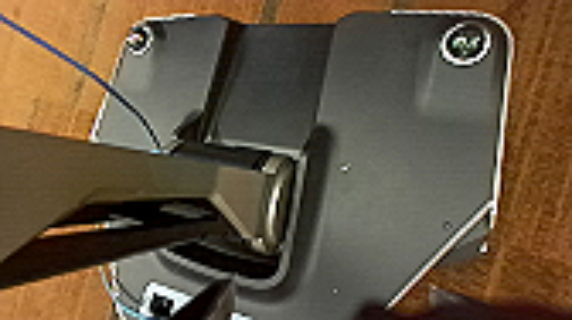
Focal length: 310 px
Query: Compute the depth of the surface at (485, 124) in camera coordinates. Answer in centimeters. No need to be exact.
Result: 37 cm
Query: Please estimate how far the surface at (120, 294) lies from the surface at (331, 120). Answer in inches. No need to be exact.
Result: 17 in
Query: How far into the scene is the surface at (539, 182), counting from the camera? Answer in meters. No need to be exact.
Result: 0.57 m
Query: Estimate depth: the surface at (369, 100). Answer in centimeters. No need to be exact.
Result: 42 cm
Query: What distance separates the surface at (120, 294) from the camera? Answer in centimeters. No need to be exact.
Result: 49 cm
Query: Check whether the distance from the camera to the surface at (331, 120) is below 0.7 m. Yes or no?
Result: yes
